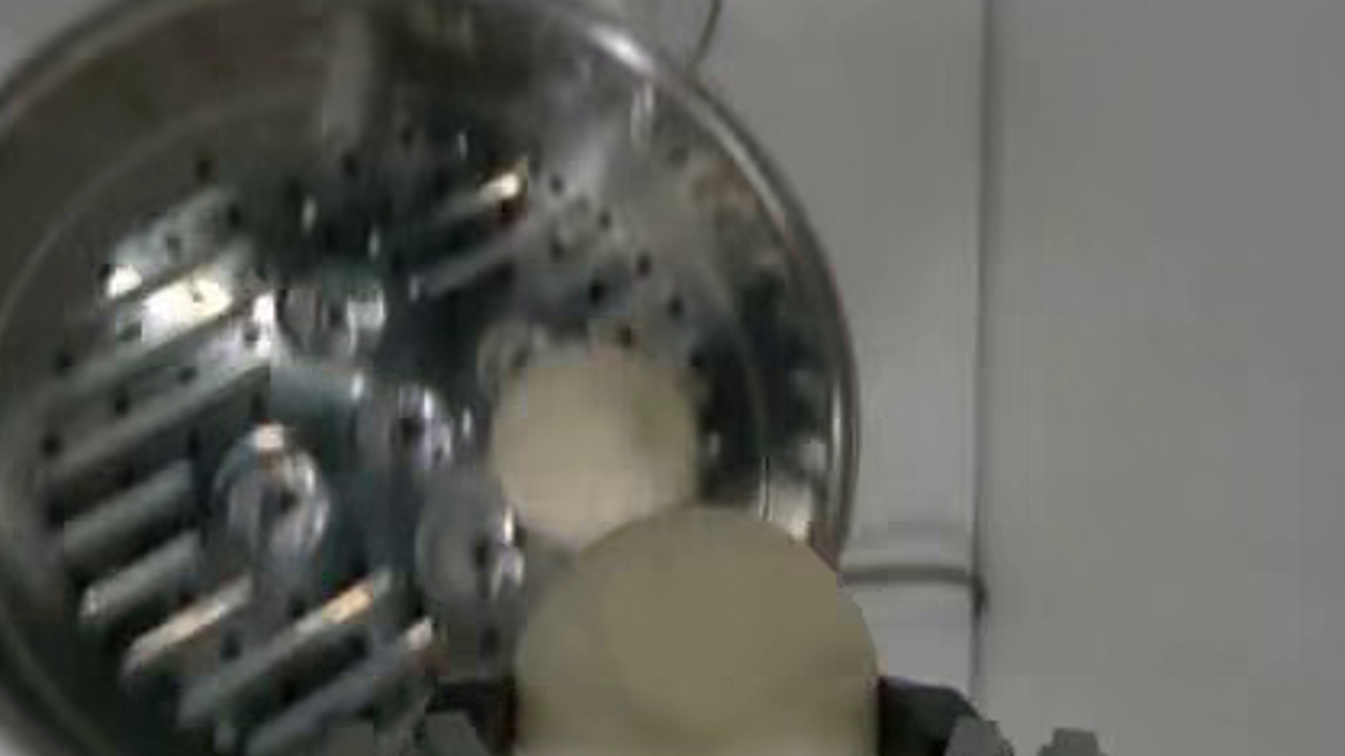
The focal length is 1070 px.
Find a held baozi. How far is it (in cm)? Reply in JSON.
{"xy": [693, 657], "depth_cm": 22.7}
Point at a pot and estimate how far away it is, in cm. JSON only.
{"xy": [88, 271], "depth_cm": 37.2}
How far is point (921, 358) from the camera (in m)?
0.642
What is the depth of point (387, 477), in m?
0.388
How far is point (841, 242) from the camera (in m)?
0.649
